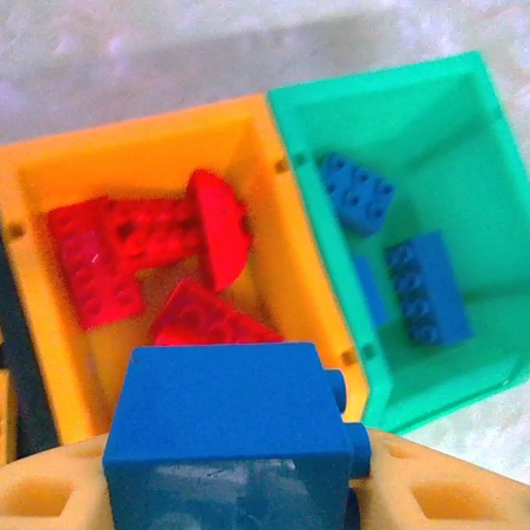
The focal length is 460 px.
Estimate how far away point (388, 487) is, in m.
0.067
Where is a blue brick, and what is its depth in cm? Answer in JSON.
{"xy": [230, 428], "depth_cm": 7.4}
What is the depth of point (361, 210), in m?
0.270
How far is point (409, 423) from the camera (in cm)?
24.4
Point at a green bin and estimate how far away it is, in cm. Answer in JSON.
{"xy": [517, 235], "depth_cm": 23.5}
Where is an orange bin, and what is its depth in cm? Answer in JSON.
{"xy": [130, 123], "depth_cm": 19.1}
